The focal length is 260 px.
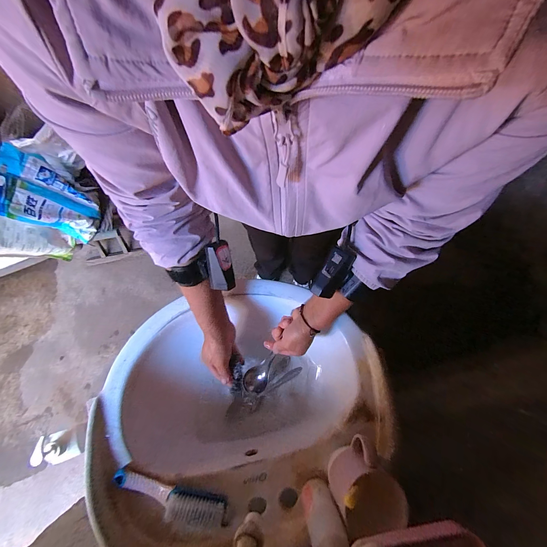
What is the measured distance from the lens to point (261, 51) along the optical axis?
9.4 centimetres

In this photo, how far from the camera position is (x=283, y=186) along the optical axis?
212 millimetres

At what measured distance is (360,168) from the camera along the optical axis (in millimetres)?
167

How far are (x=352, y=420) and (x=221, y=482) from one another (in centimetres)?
22.5

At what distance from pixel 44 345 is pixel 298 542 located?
1.30 metres

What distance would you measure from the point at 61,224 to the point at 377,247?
1099 millimetres

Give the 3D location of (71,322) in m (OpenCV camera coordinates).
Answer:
(-0.906, 0.222, 1.160)

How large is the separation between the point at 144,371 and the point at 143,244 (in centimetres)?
25.4

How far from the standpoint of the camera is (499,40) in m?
0.09

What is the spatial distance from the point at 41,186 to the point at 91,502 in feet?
3.12

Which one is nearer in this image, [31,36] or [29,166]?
[31,36]

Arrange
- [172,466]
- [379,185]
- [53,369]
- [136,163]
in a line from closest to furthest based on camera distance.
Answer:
1. [379,185]
2. [136,163]
3. [172,466]
4. [53,369]

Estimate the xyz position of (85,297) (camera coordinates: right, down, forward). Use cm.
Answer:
(-87.3, 11.1, 119.8)

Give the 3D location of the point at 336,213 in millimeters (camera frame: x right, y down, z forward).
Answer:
(56, -53, 227)

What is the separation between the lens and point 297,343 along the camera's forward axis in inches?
16.39

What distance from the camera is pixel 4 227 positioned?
84.1 cm

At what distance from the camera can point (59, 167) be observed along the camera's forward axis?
1.00 meters

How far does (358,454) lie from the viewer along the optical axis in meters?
0.37

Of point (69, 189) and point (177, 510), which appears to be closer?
point (177, 510)

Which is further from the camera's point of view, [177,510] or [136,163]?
[177,510]

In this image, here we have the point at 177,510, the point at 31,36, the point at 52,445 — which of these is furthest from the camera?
the point at 52,445

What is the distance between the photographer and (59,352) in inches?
44.26

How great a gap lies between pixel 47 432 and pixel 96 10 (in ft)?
4.80
